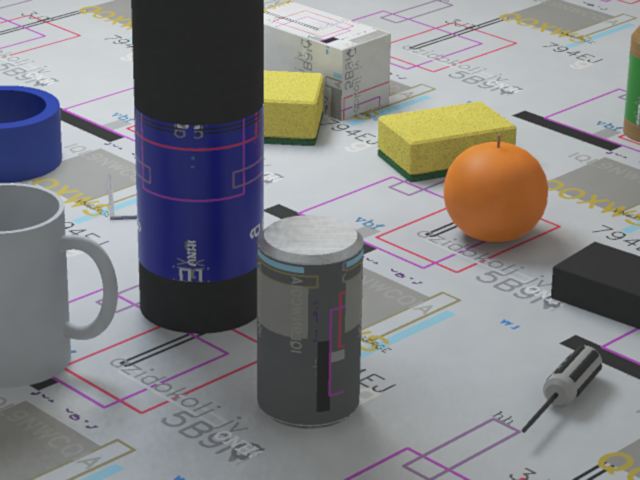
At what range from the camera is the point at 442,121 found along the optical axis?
1.616m

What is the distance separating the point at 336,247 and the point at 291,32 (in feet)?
1.840

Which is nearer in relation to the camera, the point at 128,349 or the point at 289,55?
the point at 128,349

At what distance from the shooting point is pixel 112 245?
58.02 inches

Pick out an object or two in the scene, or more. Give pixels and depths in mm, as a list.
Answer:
- hex key [112, 204]: 1534 mm
- screwdriver [569, 380]: 1254 mm

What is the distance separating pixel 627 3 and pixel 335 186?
57.1 cm

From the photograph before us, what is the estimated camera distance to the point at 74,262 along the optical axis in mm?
1446

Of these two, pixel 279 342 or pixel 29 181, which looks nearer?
pixel 279 342

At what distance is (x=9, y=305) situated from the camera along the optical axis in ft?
4.104

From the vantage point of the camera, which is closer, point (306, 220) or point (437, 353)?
point (306, 220)

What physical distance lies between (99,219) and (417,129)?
0.903ft

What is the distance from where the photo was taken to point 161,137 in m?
1.292

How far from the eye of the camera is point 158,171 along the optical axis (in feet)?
4.279

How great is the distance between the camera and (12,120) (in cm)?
164.5

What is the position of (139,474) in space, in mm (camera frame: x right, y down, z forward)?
(-109, 142, 1182)

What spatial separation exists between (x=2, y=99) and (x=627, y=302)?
57.8 cm

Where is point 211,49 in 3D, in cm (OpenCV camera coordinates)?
(-7.0, -12.3, 126.0)

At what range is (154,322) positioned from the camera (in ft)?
4.456
